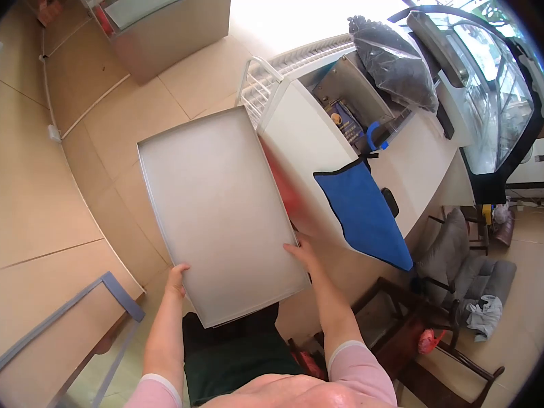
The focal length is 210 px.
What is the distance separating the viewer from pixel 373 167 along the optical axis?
0.420m

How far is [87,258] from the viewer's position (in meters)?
0.910

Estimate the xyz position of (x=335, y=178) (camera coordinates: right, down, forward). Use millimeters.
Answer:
(126, -51, 397)

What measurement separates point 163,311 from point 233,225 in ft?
1.001

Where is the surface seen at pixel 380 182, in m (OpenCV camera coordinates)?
(0.247, -0.050, 0.426)

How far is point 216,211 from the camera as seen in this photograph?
57.5 cm

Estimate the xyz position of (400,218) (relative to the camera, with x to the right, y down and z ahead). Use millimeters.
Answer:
(321, 33, 446)

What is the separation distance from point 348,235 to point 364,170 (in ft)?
0.768

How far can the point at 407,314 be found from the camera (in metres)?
0.942

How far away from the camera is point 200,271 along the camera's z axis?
1.782ft

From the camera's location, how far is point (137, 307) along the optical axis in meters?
0.816

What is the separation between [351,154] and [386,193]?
0.555ft

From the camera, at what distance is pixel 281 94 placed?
0.356 meters

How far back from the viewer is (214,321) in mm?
531

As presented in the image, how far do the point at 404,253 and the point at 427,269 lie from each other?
0.975 metres

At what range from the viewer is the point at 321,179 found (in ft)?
1.480

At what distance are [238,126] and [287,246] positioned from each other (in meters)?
0.390
